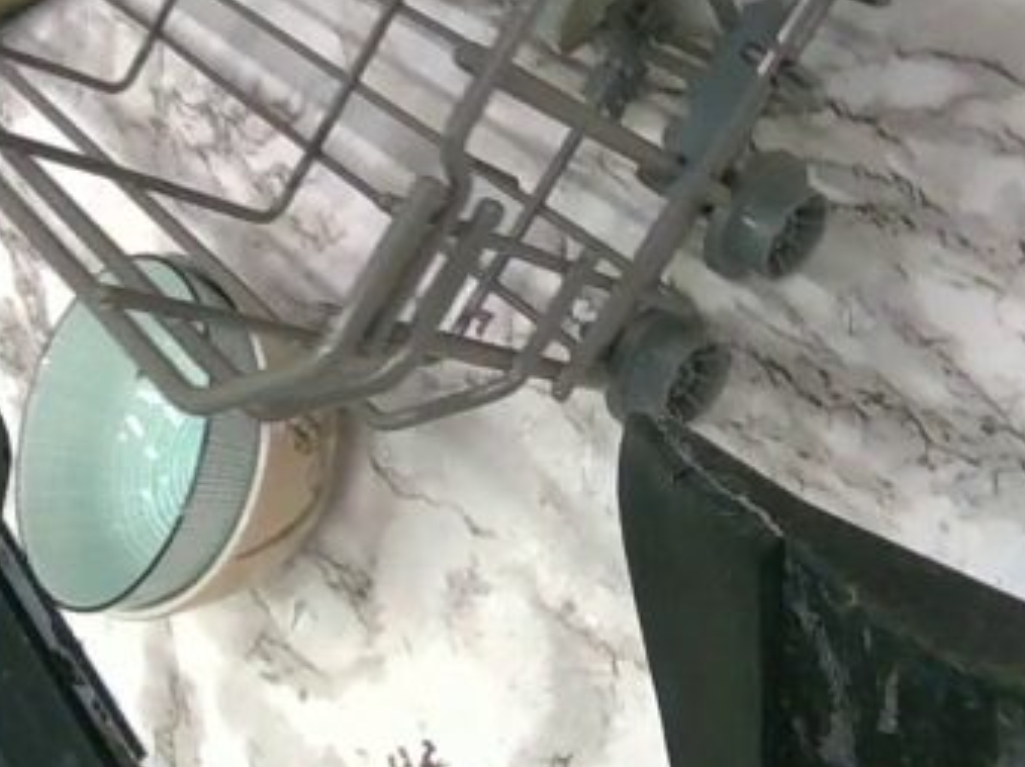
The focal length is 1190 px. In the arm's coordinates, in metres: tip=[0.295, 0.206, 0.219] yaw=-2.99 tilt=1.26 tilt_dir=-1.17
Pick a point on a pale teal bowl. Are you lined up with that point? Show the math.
Pale teal bowl: pixel (137, 486)
Going straight down, the gripper lands at: (832, 542)
Offset right in the image ≈ -0.203 m
Offset up in the image ≈ 0.029 m
Image right, in the arm's axes = (cos(yaw), sin(yaw)) = (cos(-2.99), sin(-2.99)) = (-0.989, -0.151)
Image up, in the arm's axes = (-sin(yaw), cos(yaw)) = (0.151, -0.989)
Move = offset right × image right + offset up × image up = -0.203 × (-0.989, -0.151) + 0.029 × (0.151, -0.989) = (0.205, 0.002) m
Goal = tip + move = (0.295, 0.206) + (0.205, 0.002) = (0.500, 0.208) m
Distance to move = √(0.205² + 0.002²) = 0.205 m
Lined up (within 0.02 m)? 0.205 ≥ 0.02, so no
